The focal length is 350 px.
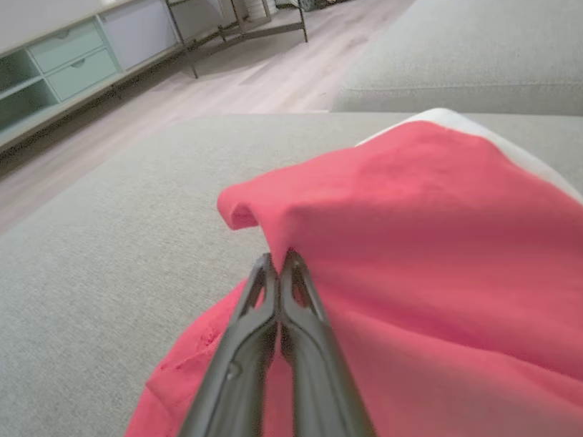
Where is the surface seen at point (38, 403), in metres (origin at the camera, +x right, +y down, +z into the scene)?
(-0.153, 0.112, 0.198)

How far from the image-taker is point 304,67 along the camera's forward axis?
1.82 meters

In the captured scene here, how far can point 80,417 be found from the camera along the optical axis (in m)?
0.18

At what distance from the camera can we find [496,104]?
45.4cm

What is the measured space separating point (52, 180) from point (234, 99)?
35.42 inches

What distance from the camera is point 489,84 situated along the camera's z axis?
1.500ft

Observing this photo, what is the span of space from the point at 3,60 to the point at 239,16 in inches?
64.50

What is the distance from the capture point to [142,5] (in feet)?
7.12

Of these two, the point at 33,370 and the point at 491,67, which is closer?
the point at 33,370

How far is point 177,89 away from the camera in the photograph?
210.6cm

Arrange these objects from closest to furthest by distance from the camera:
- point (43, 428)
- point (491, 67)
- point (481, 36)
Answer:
point (43, 428) < point (491, 67) < point (481, 36)

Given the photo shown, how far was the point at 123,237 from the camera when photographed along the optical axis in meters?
0.30

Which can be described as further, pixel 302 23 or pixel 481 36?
pixel 302 23

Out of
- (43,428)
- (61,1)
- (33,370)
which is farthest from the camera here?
(61,1)

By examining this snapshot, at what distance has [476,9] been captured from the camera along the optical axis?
0.59 metres

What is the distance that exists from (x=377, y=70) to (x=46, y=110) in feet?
6.23

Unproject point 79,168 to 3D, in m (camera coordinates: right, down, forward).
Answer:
(-0.940, -0.223, 1.527)

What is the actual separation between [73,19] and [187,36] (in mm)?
779

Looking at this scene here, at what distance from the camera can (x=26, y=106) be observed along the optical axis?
1.80 meters

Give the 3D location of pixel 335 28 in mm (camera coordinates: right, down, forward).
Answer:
(280, -1209, 2303)

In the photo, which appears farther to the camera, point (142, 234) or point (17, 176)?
point (17, 176)

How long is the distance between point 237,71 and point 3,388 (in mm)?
2124

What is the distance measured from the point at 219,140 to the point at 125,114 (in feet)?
6.13
